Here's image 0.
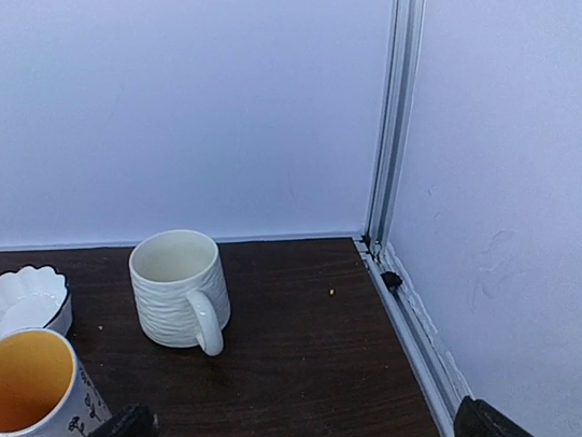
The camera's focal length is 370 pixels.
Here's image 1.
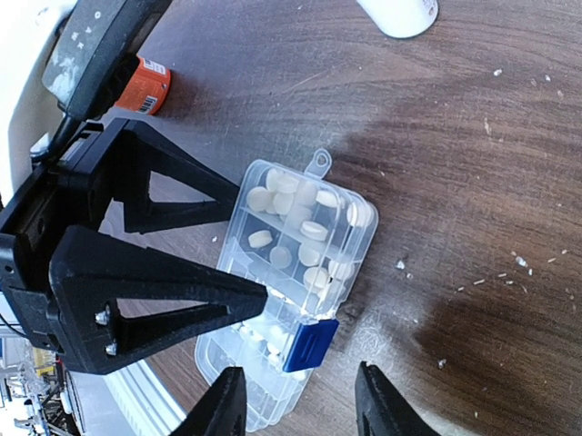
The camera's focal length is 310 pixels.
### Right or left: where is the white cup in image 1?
Right

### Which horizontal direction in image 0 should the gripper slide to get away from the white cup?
Right

